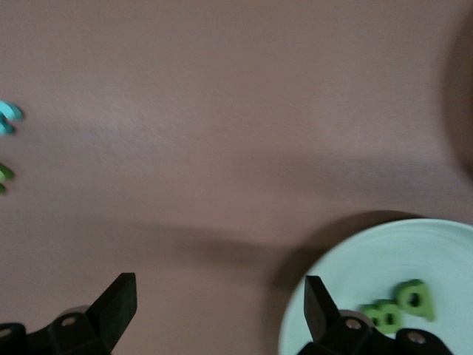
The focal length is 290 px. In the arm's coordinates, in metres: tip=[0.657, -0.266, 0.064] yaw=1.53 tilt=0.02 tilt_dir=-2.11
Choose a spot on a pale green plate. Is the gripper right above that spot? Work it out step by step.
Pale green plate: pixel (431, 251)
Spot straight below the gripper: (227, 251)
Error right in the image ~ 0.156 m
Error up in the image ~ 0.000 m
Image right, in the arm's axes = (cos(yaw), sin(yaw)) = (cos(1.53), sin(1.53)) = (0.041, 0.999)
Image up, in the arm's axes = (-sin(yaw), cos(yaw)) = (-0.999, 0.041)
Move = error right * image right + error up * image up = 0.156 * (0.041, 0.999) + 0.000 * (-0.999, 0.041) = (0.006, 0.156) m
Goal = tip + move = (0.657, -0.266) + (0.006, 0.156) = (0.663, -0.110) m
Length of the move = sqrt(0.006**2 + 0.156**2) = 0.156 m
Lined up (within 0.02 m)? 0.156 >= 0.02, so no
